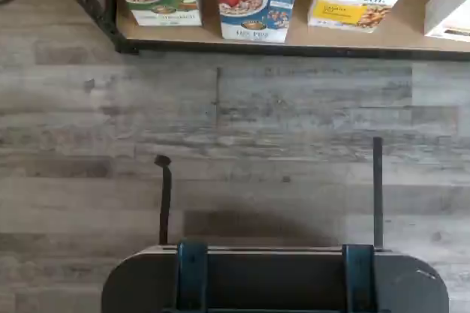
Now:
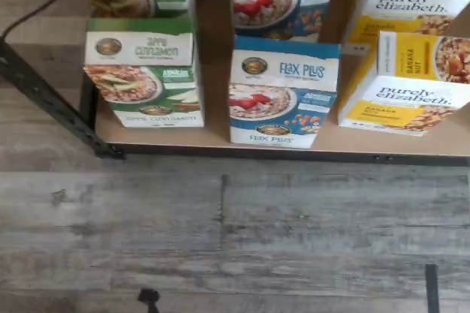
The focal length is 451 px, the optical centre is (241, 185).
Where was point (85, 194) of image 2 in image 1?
[110, 82]
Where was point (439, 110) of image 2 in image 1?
[378, 8]
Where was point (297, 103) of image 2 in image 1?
[269, 0]
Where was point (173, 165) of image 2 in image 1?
[178, 60]
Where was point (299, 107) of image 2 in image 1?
[271, 4]
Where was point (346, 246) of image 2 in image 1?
[313, 124]
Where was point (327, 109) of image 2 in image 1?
[291, 5]
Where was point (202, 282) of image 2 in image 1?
[203, 151]
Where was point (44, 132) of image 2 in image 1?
[75, 33]
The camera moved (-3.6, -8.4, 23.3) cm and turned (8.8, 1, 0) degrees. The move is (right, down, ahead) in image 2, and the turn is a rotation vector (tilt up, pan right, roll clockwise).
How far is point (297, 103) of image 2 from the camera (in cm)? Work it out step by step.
Same point in image 1: (269, 0)
Lens distortion: small
With the camera's turn undone = (269, 0) rotated by (-8.8, -1, 0) degrees = (260, 77)
Disparity in x = 260 - 297 = -37 px
Pixels from centre = 260 - 241 = 19 px
Depth = (focal length × move right - pixels from centre × move ahead) / disparity = (451 × (-3.6) - 19 × 23.3) / (-37) = (-1623.6 - 442.7) / (-37) = -2066.3 / (-37) = 55.8 cm
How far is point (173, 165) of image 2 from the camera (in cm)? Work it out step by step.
Same point in image 1: (178, 60)
Lens distortion: small
With the camera's turn undone = (178, 60) rotated by (-8.8, -1, 0) degrees = (172, 132)
Disparity in y = 132 - 165 = -33 px
Pixels from centre = 132 - 185 = -53 px
Depth = (focal length × move down - pixels from centre × move ahead) / disparity = (451 × (-8.4) - (-53) × 23.3) / (-33) = (-3788.4 - (-1234.9)) / (-33) = -2553.5 / (-33) = 77.4 cm
